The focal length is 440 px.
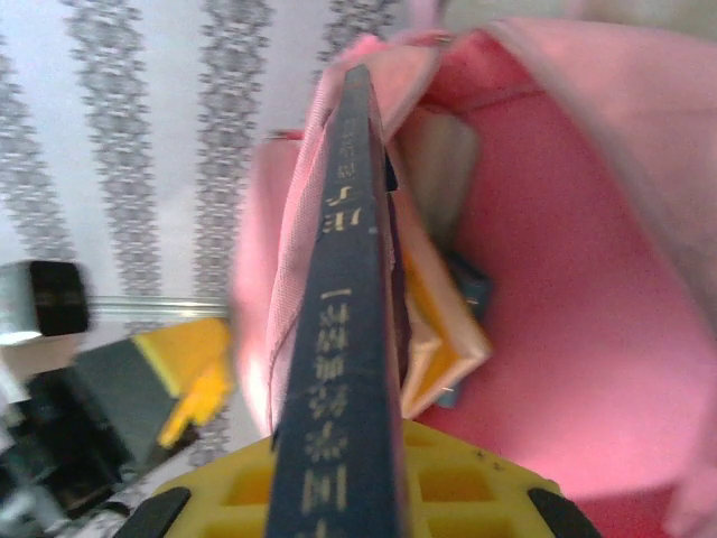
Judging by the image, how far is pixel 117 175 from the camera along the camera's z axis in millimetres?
635

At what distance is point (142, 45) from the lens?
1.592ft

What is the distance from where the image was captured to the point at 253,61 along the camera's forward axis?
51.9 cm

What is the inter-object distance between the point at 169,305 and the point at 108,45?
56.1 cm

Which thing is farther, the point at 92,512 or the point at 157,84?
the point at 157,84

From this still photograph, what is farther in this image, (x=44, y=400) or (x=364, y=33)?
(x=364, y=33)

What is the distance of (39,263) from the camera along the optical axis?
23.0 centimetres

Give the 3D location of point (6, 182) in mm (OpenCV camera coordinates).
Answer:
(-500, -130, 618)

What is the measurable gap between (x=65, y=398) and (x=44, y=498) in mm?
41

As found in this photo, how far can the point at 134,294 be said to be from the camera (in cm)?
89.4

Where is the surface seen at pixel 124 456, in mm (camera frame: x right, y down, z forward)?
(-106, 83, 198)

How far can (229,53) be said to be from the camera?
507 mm

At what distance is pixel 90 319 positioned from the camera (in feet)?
0.828

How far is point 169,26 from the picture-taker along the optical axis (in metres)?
0.472

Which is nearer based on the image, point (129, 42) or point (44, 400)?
point (44, 400)

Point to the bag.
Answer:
(560, 280)

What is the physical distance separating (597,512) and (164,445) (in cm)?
22.4

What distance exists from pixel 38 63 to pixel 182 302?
0.539 metres
